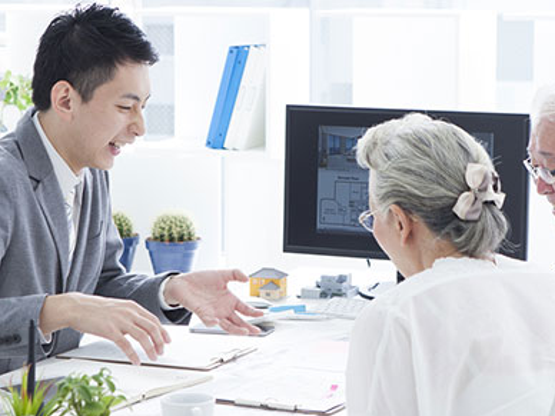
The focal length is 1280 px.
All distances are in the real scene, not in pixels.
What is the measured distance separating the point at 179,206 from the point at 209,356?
180cm

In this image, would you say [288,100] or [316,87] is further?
[316,87]

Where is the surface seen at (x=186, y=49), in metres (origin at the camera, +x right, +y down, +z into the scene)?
(-0.30, -0.52, 4.17)

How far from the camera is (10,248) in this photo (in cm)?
235

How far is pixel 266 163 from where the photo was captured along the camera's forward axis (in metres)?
3.92

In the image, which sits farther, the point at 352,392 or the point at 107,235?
the point at 107,235

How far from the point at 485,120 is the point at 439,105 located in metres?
0.87

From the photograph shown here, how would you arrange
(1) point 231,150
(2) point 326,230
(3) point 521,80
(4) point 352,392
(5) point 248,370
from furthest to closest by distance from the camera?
1. (3) point 521,80
2. (1) point 231,150
3. (2) point 326,230
4. (5) point 248,370
5. (4) point 352,392

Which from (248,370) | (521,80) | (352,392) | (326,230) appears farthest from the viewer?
(521,80)

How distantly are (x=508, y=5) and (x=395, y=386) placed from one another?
359 centimetres

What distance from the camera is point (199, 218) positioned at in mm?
4145

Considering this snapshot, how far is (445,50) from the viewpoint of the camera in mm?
3753

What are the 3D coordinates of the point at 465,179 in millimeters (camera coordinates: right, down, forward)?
(264, -40, 1792)

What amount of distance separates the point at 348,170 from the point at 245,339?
63 centimetres

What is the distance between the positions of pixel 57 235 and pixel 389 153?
0.84 metres

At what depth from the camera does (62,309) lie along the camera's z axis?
2.12m

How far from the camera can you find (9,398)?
1815 millimetres

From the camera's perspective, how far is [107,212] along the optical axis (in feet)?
8.83

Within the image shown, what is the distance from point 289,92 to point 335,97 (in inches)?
47.1

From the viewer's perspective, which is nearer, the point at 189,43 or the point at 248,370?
the point at 248,370

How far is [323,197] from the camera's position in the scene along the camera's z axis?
3.10 meters

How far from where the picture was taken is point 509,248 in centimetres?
288

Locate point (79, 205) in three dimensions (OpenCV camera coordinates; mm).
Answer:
(-397, -6, 2571)
